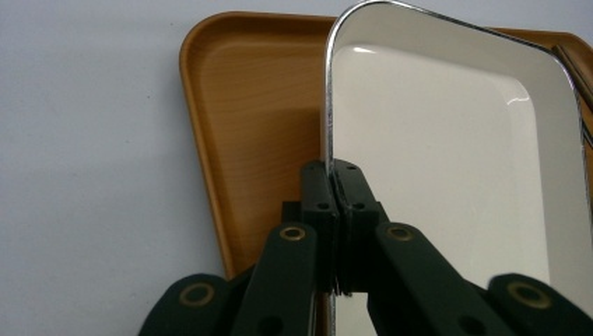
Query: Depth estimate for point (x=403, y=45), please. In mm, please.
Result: In camera coordinates, point (x=403, y=45) has a depth of 168 mm.
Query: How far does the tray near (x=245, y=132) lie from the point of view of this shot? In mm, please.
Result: The camera is separated from the tray near (x=245, y=132) by 138 mm.
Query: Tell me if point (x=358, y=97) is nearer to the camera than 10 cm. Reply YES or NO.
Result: NO
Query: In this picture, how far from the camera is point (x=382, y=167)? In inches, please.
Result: The estimated depth of point (x=382, y=167) from the camera is 6 in.
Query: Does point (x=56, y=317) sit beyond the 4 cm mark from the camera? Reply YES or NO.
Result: YES
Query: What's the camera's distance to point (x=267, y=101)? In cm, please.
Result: The camera sees point (x=267, y=101) at a depth of 15 cm.
